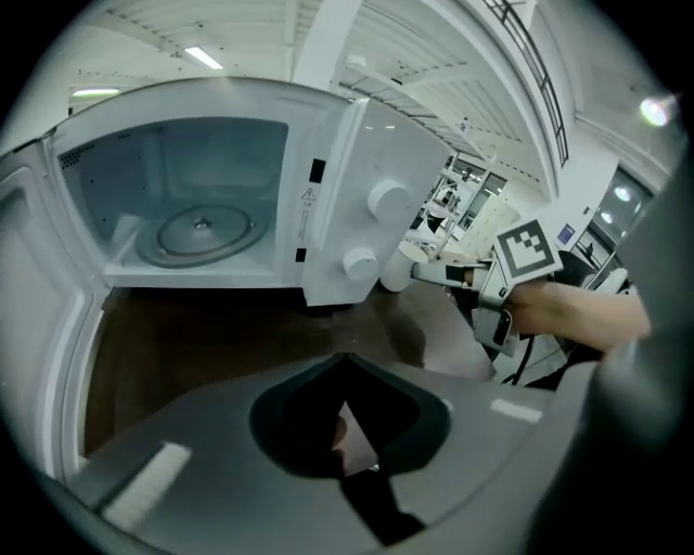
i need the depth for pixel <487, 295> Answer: ~15.6 centimeters.
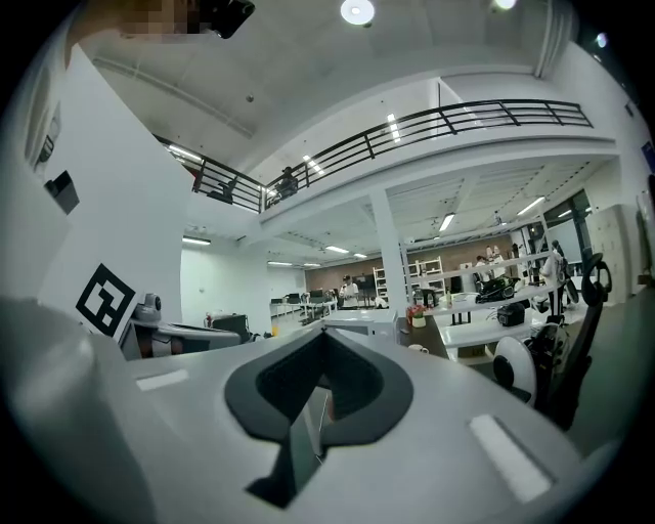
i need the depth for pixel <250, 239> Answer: ~351.1 centimeters.
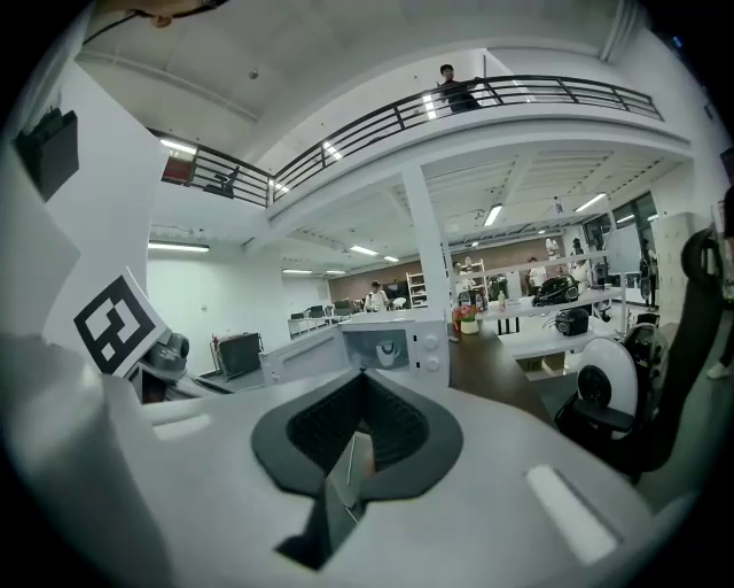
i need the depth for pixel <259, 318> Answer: ~342.2 centimeters.
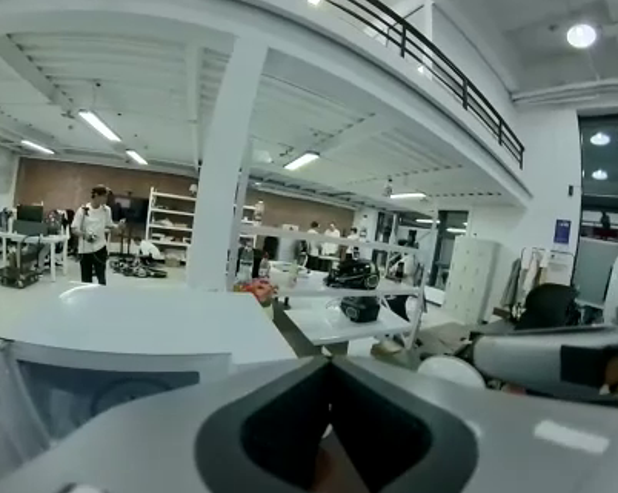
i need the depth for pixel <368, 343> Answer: ~253.4 centimeters.
